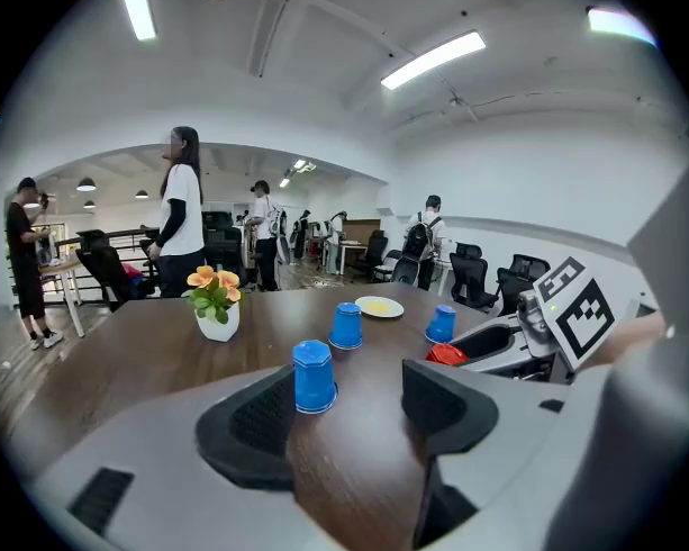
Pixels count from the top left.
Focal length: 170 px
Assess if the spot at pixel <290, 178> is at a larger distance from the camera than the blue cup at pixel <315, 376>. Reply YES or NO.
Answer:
YES
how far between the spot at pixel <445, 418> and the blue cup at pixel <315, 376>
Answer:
163 millimeters
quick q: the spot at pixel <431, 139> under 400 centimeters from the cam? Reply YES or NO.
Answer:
YES
